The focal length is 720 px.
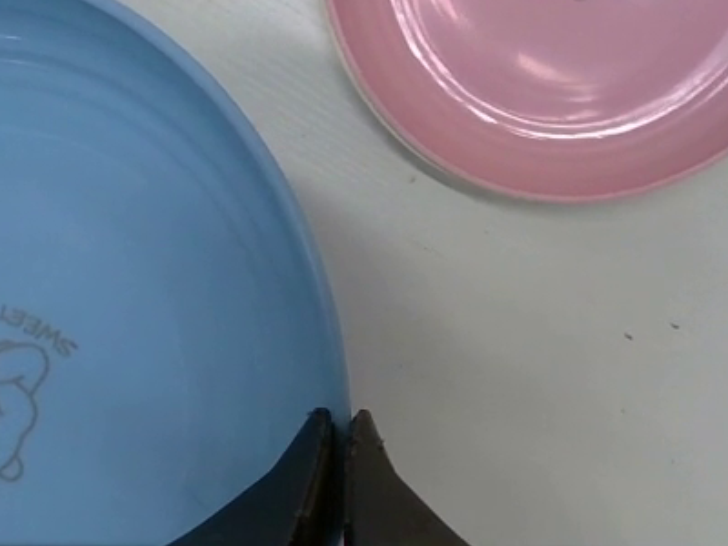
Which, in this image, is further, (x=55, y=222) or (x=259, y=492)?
(x=55, y=222)

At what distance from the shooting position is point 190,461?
0.165 m

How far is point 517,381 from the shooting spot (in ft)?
1.144

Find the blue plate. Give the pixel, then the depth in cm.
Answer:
[10, 262], 16.9 cm

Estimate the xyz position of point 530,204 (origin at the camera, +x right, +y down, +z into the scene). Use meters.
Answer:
(0.076, -0.030, 0.327)

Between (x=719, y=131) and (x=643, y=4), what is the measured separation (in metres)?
0.062

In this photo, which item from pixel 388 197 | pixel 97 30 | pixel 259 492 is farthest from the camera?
pixel 388 197

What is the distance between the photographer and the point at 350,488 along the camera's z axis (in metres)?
0.098

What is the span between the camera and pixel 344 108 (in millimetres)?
322

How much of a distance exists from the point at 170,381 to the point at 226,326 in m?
0.020

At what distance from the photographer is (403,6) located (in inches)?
12.16

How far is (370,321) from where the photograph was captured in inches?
13.64

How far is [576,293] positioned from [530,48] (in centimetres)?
11.2

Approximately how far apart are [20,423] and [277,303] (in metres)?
0.073

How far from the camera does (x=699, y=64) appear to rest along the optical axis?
307mm

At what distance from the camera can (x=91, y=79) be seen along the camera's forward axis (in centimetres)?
15.9

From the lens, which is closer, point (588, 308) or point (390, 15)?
point (390, 15)

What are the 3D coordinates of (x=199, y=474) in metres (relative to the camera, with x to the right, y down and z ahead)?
(-0.039, 0.047, 0.165)

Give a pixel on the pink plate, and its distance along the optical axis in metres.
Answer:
[592, 62], 0.309 metres
